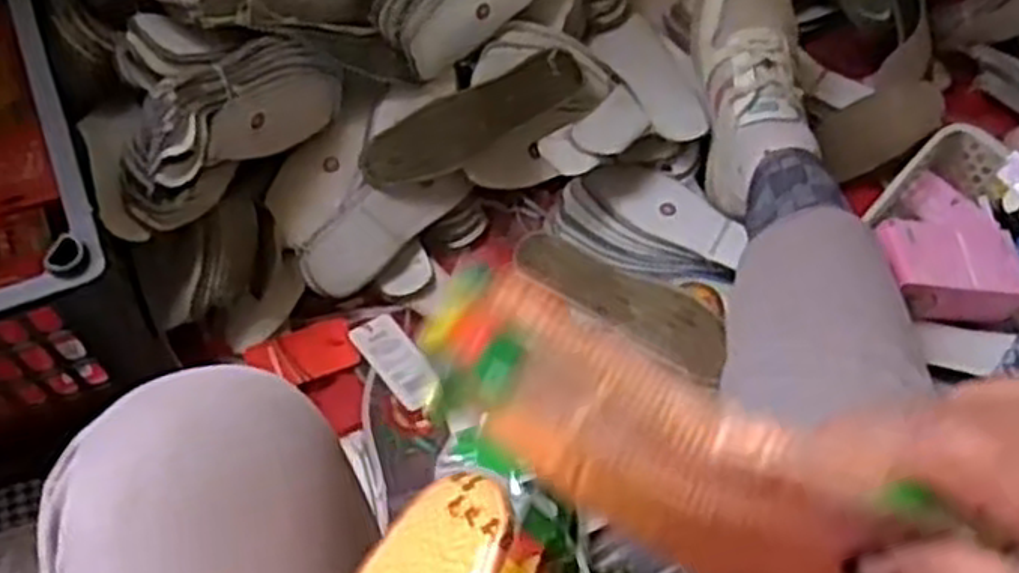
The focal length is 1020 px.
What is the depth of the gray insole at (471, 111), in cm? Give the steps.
Edges: (366, 180), (574, 61)
Real size ≈ 21.4 cm
Apparent size = sqrt((574 - 366)^2 + (180 - 61)^2) = 240 px
Distance from the camera = focal length * real size / apparent size = 1020 * 21.4 / 240 = 91.0 cm
